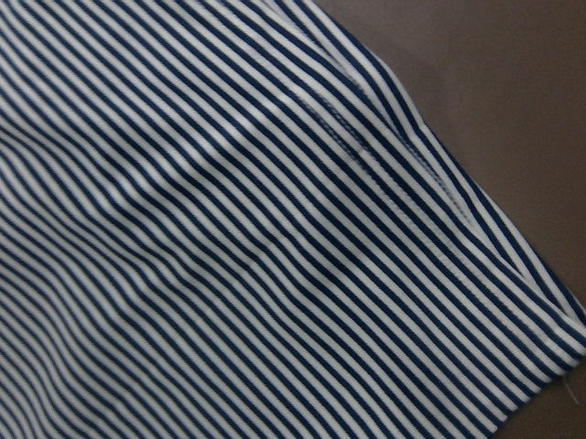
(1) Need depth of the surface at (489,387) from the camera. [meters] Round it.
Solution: 0.19
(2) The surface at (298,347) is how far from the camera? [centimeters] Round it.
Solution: 20
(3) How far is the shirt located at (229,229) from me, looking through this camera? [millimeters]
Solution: 195
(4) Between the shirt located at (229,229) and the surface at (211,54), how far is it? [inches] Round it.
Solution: 3
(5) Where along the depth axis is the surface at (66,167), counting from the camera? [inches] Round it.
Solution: 8
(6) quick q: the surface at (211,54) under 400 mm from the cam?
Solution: yes
